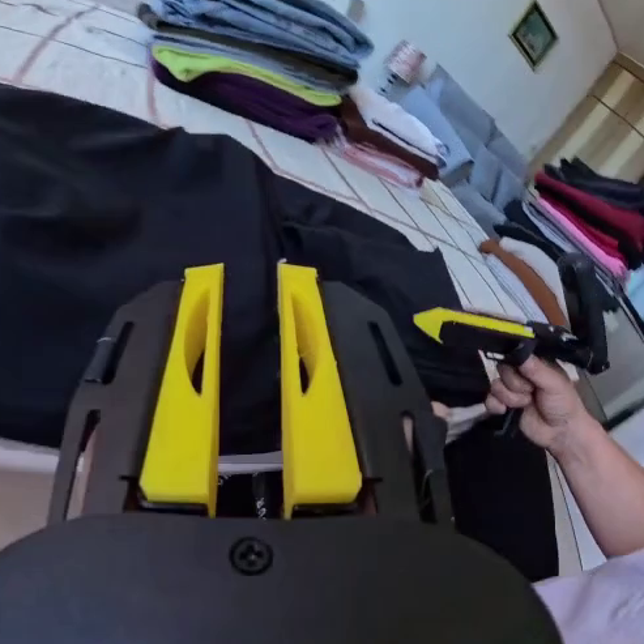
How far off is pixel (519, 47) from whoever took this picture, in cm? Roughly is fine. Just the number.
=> 289
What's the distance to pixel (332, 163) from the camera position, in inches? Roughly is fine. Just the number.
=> 36
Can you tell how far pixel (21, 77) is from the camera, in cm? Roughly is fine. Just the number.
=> 36
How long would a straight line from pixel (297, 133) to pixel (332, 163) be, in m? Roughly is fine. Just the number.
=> 0.12
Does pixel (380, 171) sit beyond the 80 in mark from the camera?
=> nope
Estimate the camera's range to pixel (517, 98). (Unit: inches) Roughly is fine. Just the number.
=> 135
